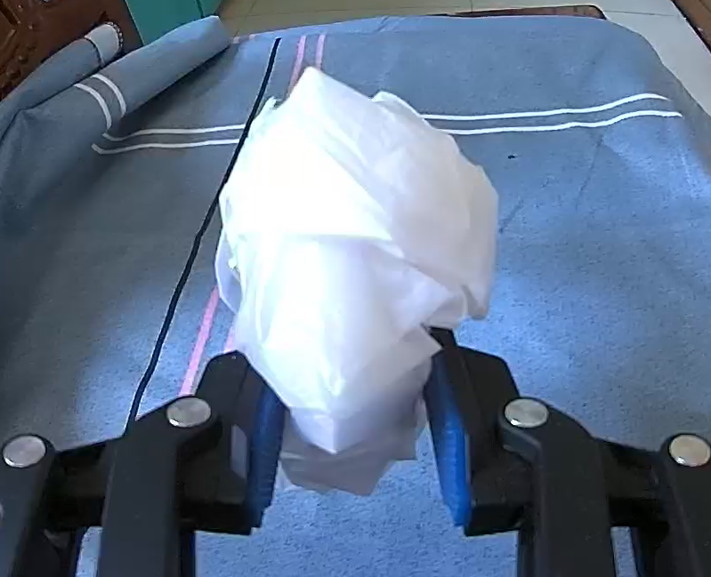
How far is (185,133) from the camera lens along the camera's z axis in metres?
0.33

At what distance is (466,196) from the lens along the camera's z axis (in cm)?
10.0

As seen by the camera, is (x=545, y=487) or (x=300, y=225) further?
(x=300, y=225)

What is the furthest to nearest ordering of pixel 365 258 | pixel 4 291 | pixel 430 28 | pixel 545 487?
pixel 430 28 → pixel 4 291 → pixel 365 258 → pixel 545 487

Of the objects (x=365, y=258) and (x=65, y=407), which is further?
(x=65, y=407)

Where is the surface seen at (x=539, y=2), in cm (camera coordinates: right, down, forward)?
(48.5, -71.8, 120.9)

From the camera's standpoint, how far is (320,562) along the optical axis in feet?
0.56

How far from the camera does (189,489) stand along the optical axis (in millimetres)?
73

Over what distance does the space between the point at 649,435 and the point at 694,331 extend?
0.05m

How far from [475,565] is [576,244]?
0.15 m

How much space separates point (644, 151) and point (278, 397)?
0.821ft

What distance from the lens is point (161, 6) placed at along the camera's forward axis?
39.53 inches

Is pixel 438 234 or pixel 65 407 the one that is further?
pixel 65 407

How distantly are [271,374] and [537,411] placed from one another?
4.3 cm

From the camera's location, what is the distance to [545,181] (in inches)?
10.33

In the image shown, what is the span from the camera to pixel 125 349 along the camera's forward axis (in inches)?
9.38

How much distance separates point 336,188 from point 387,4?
135.8 centimetres

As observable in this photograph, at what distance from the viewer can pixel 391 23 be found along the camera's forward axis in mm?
364

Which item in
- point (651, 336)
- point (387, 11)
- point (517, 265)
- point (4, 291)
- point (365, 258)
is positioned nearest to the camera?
point (365, 258)

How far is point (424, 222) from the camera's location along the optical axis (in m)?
0.09

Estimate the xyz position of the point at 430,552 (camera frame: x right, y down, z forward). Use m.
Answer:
(0.025, 0.091, 0.169)

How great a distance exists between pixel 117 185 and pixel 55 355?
0.12 m

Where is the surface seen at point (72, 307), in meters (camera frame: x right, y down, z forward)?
(-0.144, 0.015, 0.256)
